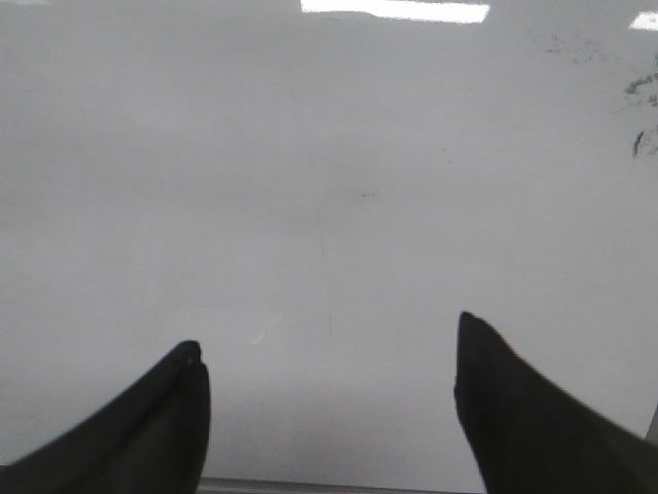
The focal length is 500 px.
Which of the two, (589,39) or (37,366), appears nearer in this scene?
(589,39)

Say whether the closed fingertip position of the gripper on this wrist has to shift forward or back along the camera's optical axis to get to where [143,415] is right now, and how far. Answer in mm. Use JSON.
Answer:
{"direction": "back", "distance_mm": 35}

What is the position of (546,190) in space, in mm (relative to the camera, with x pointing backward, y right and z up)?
(-311, 134, 27)

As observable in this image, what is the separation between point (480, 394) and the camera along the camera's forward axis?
10.1 cm

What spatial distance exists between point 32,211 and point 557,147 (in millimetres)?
331

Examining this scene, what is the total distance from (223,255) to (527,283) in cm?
20.2

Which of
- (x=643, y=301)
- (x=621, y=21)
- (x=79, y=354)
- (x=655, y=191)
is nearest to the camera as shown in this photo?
(x=621, y=21)

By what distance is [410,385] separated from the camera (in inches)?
14.66

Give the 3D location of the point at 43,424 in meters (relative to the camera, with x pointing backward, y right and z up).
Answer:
(-0.404, -0.223, -0.149)

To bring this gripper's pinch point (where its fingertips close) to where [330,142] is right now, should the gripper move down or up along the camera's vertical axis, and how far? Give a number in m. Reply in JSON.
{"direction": "up", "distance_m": 0.088}

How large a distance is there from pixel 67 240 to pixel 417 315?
0.242 m

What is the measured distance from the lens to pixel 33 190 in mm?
327

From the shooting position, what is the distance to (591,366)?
356 mm

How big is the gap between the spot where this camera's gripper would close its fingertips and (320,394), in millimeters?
278

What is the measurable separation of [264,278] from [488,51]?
0.195m

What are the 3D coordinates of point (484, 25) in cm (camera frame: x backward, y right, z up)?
(-27.5, 8.6, 11.3)

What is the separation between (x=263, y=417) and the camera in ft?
1.286

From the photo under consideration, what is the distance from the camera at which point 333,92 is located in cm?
29.3

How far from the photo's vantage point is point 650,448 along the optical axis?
0.069 m

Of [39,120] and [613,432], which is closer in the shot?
[613,432]

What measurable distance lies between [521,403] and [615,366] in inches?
12.84

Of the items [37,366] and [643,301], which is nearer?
[643,301]

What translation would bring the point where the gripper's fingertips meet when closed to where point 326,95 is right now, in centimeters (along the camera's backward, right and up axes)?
(-17.7, -0.3, 11.3)

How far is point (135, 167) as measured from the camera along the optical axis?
1.040 ft

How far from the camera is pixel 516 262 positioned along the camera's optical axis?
330 millimetres

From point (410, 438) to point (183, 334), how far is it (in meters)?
0.190

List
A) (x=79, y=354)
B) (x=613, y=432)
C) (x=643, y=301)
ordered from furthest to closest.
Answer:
(x=79, y=354), (x=643, y=301), (x=613, y=432)
